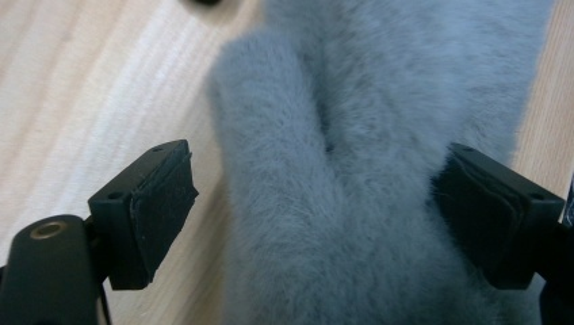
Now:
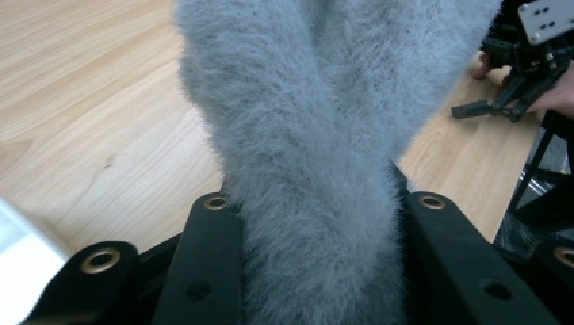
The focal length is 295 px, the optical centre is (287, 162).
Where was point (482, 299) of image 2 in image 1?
on the gripper
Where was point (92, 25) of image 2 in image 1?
out of view
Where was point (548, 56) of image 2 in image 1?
out of view
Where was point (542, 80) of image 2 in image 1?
out of view
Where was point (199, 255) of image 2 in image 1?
on the gripper
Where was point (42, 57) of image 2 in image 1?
out of view
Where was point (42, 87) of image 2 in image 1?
out of view
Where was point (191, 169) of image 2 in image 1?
out of view
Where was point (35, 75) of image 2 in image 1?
out of view
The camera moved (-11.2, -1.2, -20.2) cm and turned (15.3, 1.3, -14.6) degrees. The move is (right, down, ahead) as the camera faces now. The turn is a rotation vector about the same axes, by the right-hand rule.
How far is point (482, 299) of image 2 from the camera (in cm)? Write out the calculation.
In image 1: it moves with the camera, so can't triangulate
Estimated depth ~ 4.9 cm
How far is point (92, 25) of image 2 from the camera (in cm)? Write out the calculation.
In image 1: out of view, so can't triangulate
Estimated depth ~ 32.4 cm
